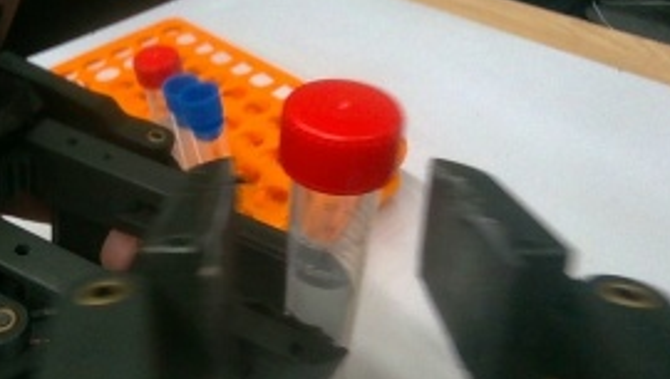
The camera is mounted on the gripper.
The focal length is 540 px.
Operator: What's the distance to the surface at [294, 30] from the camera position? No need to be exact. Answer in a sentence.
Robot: The range from the camera to the surface at [294, 30] is 49 cm.
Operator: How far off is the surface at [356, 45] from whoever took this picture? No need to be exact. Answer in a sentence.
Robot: The range from the camera to the surface at [356, 45] is 47 cm.
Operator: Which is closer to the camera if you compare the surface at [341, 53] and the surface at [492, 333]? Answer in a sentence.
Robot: Of the two, the surface at [341, 53] and the surface at [492, 333], the one nearest the camera is the surface at [492, 333].
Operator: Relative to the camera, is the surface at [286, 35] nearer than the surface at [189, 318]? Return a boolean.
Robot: false
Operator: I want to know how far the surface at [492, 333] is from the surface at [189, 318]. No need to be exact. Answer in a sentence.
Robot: The straight-line distance between the surface at [492, 333] and the surface at [189, 318] is 5 cm.
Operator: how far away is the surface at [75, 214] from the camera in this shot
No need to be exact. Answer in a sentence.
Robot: The surface at [75, 214] lies at roughly 13 cm from the camera.
